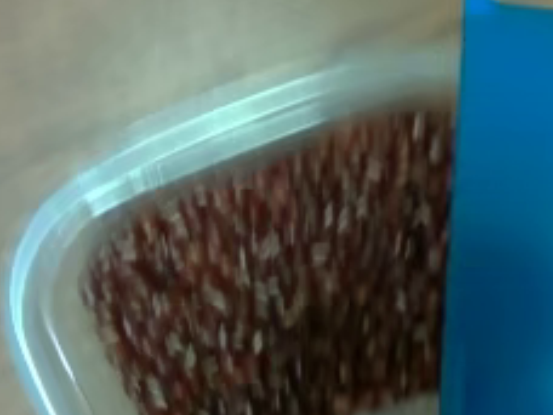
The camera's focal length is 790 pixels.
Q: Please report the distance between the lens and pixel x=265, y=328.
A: Approximately 24.9 cm
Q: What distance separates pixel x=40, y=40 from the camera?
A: Approximately 29.0 cm
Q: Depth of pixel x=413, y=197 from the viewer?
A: Approximately 24.8 cm
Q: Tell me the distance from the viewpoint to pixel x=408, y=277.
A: Approximately 25.0 cm
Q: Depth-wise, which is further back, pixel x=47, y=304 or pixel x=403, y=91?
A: Pixel x=403, y=91
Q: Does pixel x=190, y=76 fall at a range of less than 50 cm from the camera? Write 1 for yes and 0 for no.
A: 1
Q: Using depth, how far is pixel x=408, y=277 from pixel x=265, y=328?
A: Approximately 4.8 cm
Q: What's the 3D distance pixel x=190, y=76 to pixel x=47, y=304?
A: Approximately 10.2 cm
